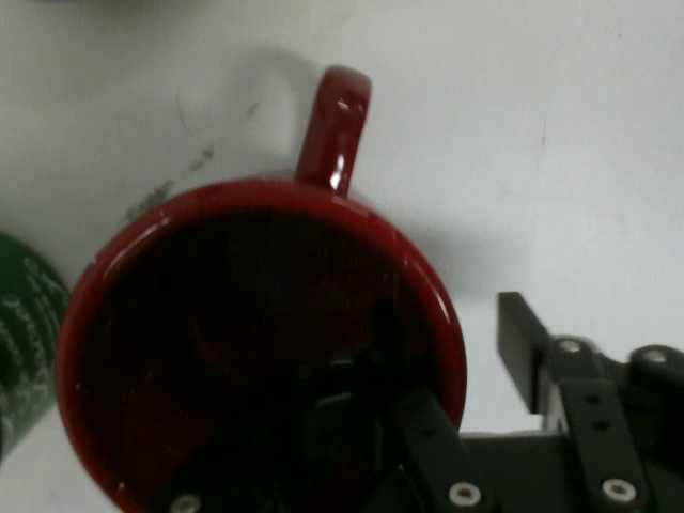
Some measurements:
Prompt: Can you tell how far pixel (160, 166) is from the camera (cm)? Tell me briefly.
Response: Roughly 22.2 cm.

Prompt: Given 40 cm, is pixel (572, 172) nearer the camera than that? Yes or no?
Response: Yes

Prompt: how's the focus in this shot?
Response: a bit soft and blurry

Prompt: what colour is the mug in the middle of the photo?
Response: the mug is dark red.

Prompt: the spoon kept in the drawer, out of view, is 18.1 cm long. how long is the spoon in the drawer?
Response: the spoon in the drawer is 18.1 cm long.

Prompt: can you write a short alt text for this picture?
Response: a dark red mug seen from above on a pale surface, with black gripper fingers reaching in from the bottom.

